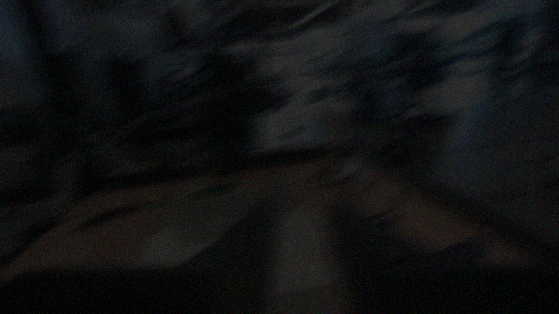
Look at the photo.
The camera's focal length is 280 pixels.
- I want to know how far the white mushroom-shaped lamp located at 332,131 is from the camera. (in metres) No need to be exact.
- 0.6 m.
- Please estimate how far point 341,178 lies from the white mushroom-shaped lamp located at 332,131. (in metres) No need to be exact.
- 0.1 m.
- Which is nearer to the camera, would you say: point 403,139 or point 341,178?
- Point 341,178.
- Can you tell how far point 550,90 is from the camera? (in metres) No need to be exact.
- 5.0 m.
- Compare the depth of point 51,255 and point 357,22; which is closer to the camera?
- Point 51,255.
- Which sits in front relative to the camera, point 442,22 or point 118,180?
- Point 118,180.
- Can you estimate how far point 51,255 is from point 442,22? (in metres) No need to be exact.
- 5.9 m.
